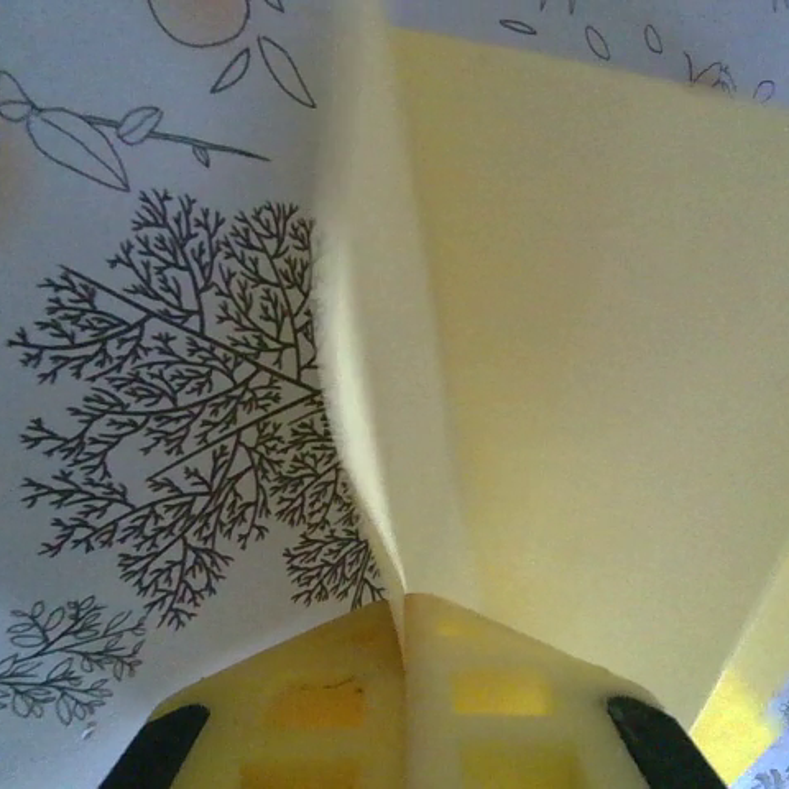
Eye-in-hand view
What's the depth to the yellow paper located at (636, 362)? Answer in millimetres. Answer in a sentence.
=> From where the picture was taken, the yellow paper located at (636, 362) is about 135 mm away.
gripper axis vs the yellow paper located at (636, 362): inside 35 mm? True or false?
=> False
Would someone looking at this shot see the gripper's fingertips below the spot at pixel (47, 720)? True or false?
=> False.
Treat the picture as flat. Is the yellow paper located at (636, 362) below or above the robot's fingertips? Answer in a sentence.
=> The yellow paper located at (636, 362) appears above the robot's fingertips in the picture.
